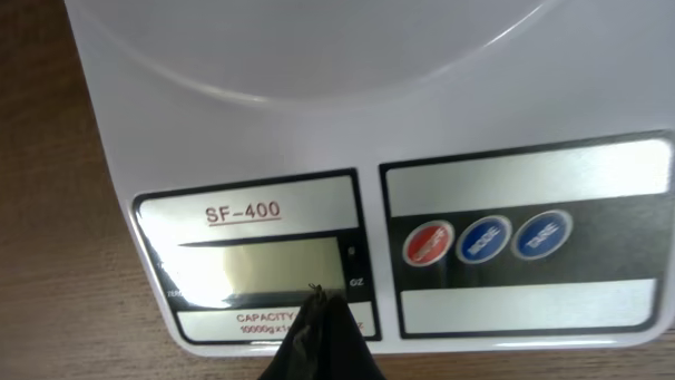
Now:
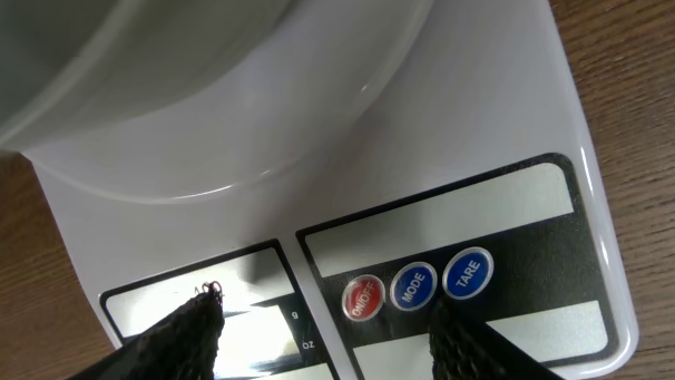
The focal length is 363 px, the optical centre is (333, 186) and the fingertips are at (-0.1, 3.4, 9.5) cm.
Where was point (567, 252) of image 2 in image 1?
[646, 231]
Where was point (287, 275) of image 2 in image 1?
[356, 208]
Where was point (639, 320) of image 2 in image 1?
out of view
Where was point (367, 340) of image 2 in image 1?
[419, 285]
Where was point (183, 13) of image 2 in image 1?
out of view
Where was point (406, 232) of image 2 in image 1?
[493, 184]
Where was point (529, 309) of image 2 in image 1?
[589, 278]
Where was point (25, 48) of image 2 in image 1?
out of view
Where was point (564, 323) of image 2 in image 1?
[616, 295]
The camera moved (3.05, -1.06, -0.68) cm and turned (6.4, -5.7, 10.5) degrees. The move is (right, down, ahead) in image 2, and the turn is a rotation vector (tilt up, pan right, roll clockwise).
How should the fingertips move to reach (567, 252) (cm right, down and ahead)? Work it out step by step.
Match in image 1: (646, 231)
Lens distortion: small
Corrected for the turn = (646, 231) rotated by (-6.4, 5.7, -10.5) degrees = (727, 211)
Shift in x = 727 - 567 = 160 px
Pixels from centre = 727 - 333 = 394 px
Depth = (focal length * move right - pixels from centre * move ahead) / shift = (363 * 3.05 - 394 * (-0.68)) / 160 = (1107.15 - (-267.92)) / 160 = 1375.07 / 160 = 8.6 cm
Right of the camera = (x - centre x) * depth / focal length = (567 - 333) * 8.6 / 363 = 5.5 cm
Down from the camera = (y - centre y) * depth / focal length = (252 - 186) * 8.6 / 363 = 1.6 cm
Offset = (right, down, depth) - fingertips = (5.5, 1.6, 8.6) - (-0.1, 3.4, 9.5) = (5.6, -1.8, -0.9) cm
Between the fingers? no
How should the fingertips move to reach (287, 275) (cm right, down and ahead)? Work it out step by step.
Match in image 1: (356, 208)
Lens distortion: small
Corrected for the turn = (356, 208) rotated by (-6.4, 5.7, -10.5) degrees = (400, 241)
Shift in x = 400 - 287 = 113 px
Pixels from centre = 400 - 333 = 67 px
Depth = (focal length * move right - pixels from centre * move ahead) / shift = (363 * 3.05 - 67 * (-0.68)) / 113 = (1107.15 - (-45.56)) / 113 = 1152.71 / 113 = 10.2 cm
Right of the camera = (x - centre x) * depth / focal length = (287 - 333) * 10.2 / 363 = -1.3 cm
Down from the camera = (y - centre y) * depth / focal length = (275 - 186) * 10.2 / 363 = 2.5 cm
Offset = (right, down, depth) - fingertips = (-1.3, 2.5, 10.2) - (-0.1, 3.4, 9.5) = (-1.2, -0.9, 0.7) cm
Between the fingers? maybe
